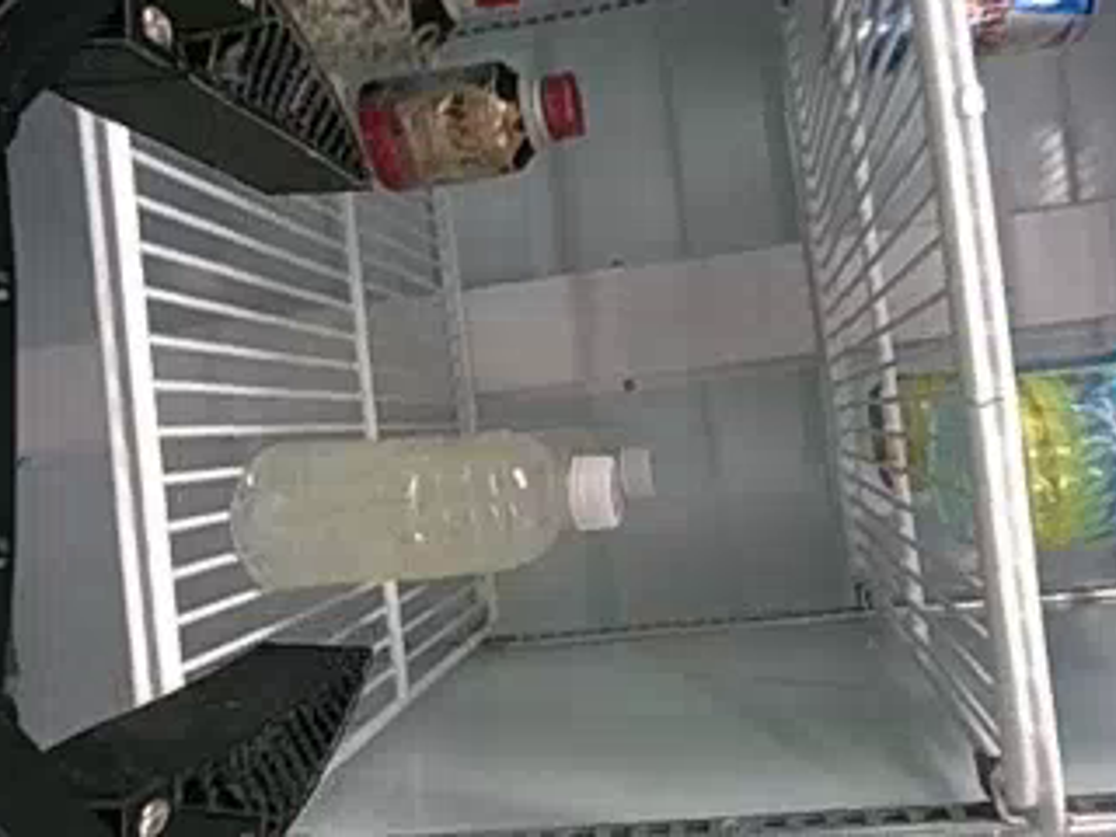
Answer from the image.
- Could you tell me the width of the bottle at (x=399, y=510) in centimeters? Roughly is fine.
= 6
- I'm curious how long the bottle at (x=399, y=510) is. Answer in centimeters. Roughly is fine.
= 16
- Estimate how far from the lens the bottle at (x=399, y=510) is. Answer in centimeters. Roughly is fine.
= 30
